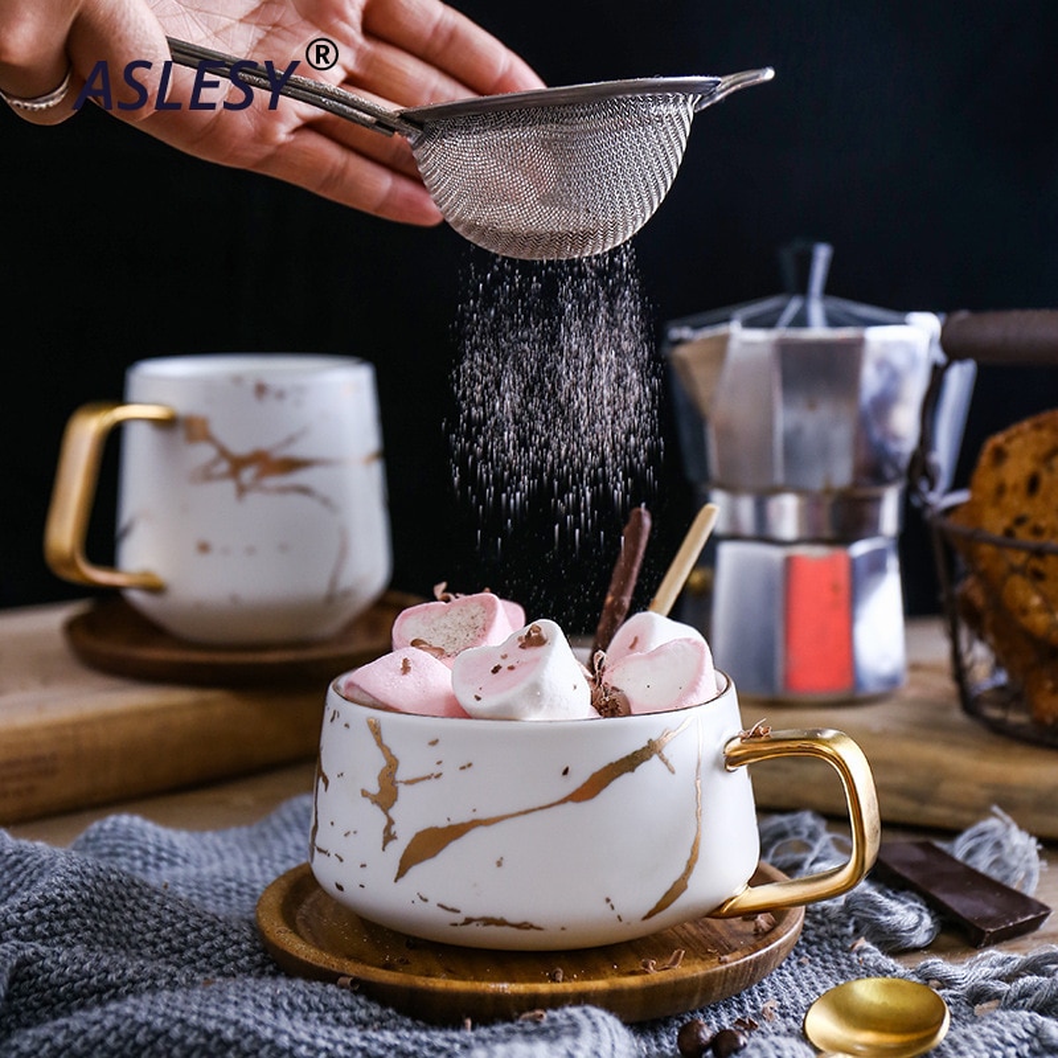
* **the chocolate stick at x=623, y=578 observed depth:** 61 centimeters
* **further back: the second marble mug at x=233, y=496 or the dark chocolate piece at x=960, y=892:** the second marble mug
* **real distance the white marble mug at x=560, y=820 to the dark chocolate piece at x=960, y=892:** 14 centimeters
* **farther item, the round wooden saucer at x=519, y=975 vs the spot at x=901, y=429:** the spot at x=901, y=429
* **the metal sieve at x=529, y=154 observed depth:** 60 centimeters
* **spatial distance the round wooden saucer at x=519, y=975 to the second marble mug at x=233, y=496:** 27 centimeters
